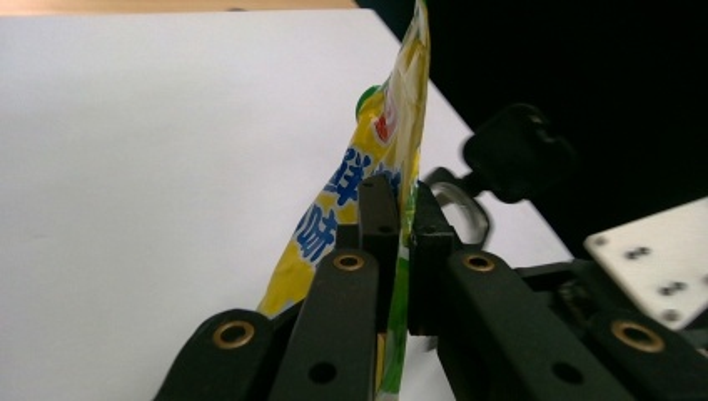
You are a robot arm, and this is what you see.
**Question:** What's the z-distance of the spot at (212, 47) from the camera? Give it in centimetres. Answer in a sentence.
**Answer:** Looking through the camera, the spot at (212, 47) is about 34.9 cm away.

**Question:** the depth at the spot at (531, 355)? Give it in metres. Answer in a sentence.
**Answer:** The spot at (531, 355) lies at roughly 0.052 m from the camera.

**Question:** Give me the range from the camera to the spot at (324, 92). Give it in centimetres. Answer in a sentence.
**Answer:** Along the camera's viewing axis, the spot at (324, 92) is 40.9 cm out.

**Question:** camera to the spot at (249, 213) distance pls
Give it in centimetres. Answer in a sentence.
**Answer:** The depth of the spot at (249, 213) is 28.6 cm.

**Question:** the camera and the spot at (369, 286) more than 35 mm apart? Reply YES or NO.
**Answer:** YES

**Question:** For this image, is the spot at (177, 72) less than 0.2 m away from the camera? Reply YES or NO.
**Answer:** NO

